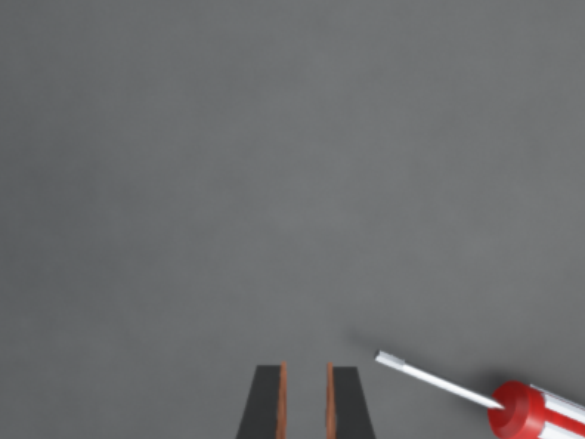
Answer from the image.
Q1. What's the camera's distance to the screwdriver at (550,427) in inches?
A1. 7.6 inches

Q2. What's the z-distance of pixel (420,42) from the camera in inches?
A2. 6.2 inches

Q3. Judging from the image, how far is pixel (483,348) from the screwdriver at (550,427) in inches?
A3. 1.3 inches

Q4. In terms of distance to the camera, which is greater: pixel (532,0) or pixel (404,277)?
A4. pixel (404,277)

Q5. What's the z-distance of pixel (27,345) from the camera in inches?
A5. 8.0 inches

